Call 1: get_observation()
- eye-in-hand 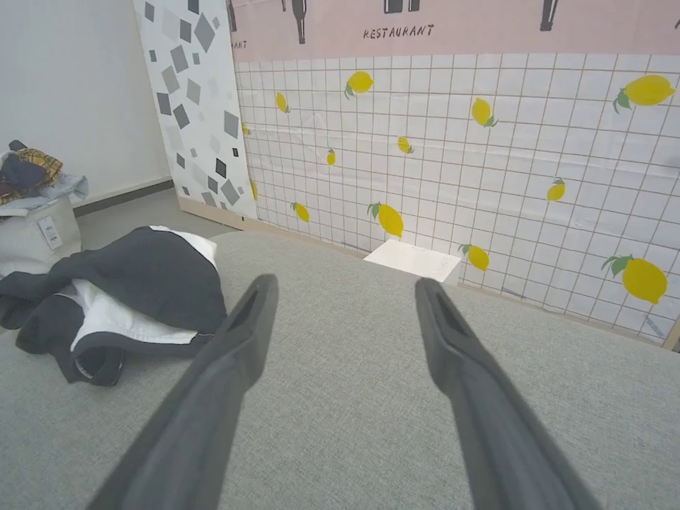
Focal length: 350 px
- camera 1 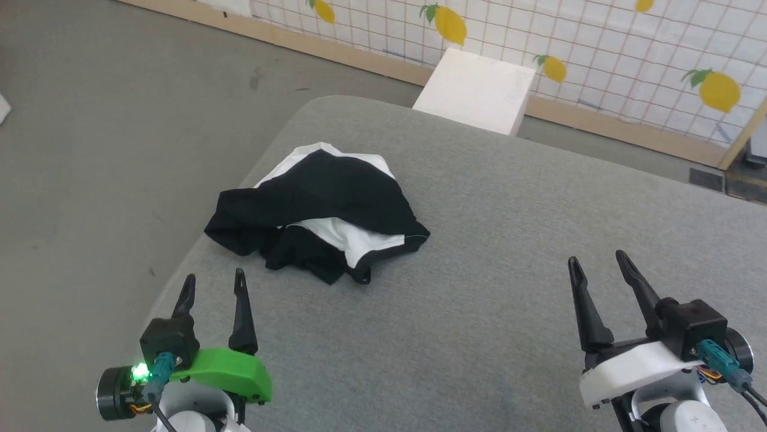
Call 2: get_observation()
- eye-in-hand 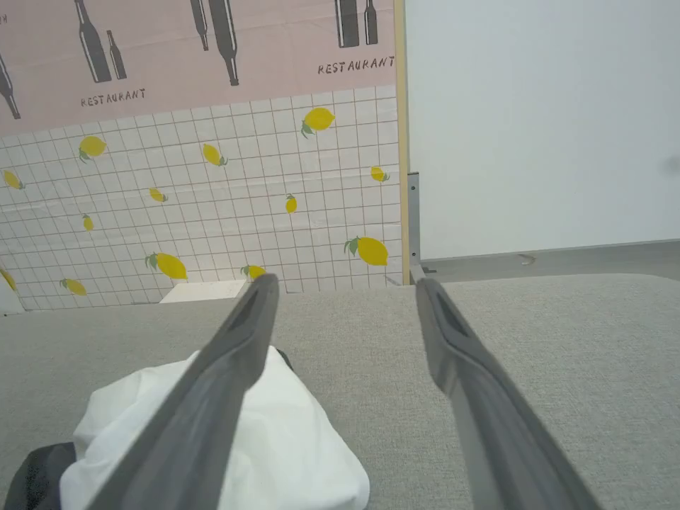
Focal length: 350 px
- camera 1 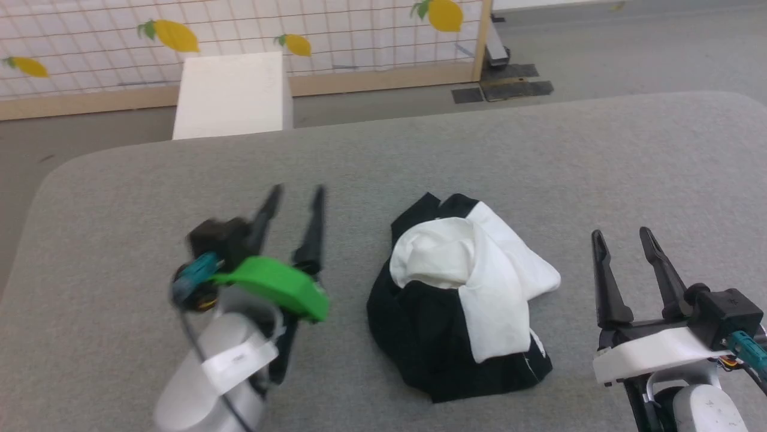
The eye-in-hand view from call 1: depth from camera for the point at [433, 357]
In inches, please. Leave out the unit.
3.4
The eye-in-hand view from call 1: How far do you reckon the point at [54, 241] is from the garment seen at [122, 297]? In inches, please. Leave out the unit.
49.4
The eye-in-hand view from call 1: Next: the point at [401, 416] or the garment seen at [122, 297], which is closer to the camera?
point at [401, 416]
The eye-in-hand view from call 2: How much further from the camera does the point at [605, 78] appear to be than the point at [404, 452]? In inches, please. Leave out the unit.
27.2
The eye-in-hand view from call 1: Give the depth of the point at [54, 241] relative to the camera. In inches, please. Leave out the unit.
48.1
